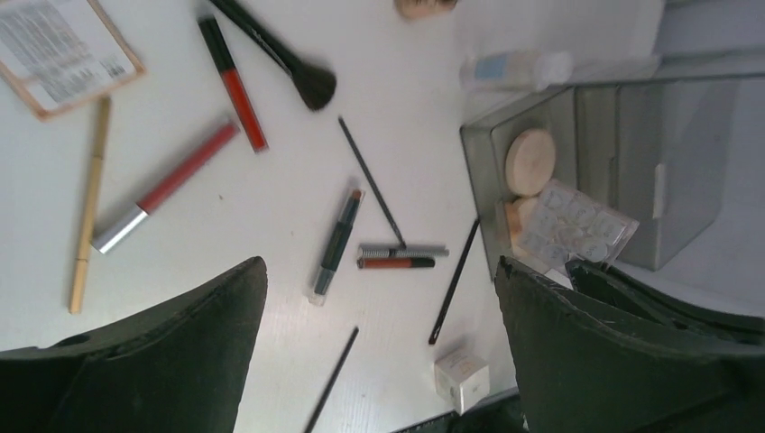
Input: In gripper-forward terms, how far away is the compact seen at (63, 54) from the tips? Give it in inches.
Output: 5.7
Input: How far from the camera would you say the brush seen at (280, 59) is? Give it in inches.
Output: 12.2
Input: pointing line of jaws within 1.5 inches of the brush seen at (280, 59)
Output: No
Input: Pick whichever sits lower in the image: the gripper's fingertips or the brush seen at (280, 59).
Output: The gripper's fingertips
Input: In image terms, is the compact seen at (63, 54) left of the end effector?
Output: Yes
